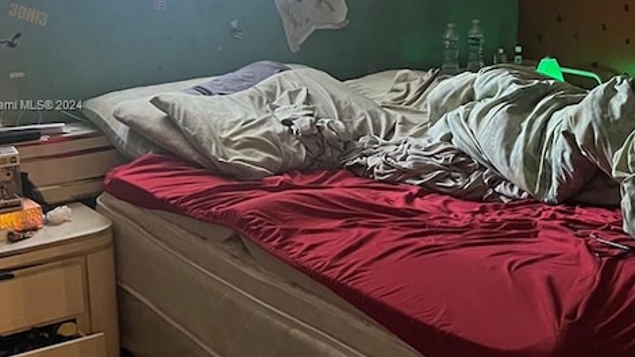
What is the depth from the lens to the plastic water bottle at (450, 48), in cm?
363.3
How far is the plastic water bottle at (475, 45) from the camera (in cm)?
366.4
